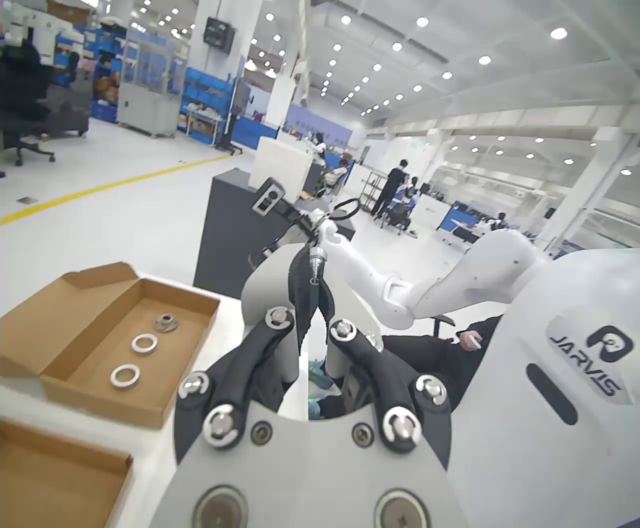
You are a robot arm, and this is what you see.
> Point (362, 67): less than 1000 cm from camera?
Yes.
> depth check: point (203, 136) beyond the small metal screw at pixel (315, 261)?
Yes.
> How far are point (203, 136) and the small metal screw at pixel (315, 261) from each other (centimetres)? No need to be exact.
710 cm.
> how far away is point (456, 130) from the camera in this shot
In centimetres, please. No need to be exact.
612 cm.
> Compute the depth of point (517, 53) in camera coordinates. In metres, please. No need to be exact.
3.50 m.
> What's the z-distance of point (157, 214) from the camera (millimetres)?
2560 mm.
